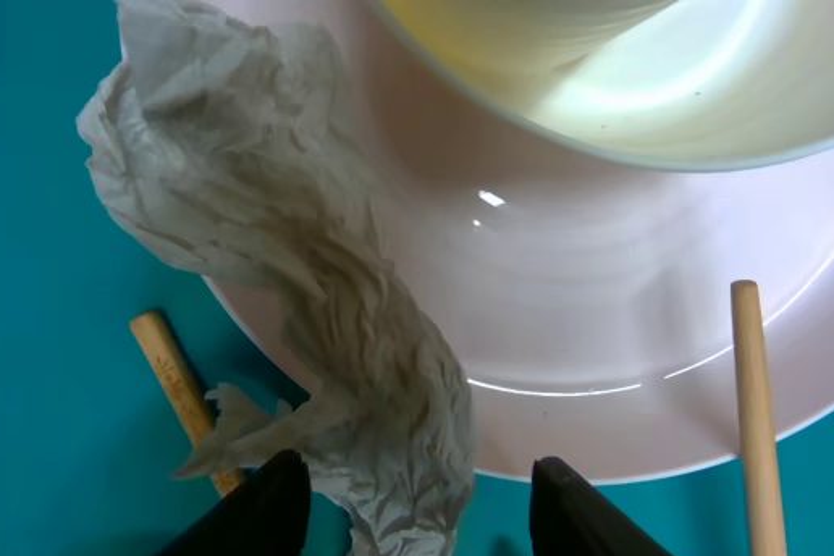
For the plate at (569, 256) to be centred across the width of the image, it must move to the left.
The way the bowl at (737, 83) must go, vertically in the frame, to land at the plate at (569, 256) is down.
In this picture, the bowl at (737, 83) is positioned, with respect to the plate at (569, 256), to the right.
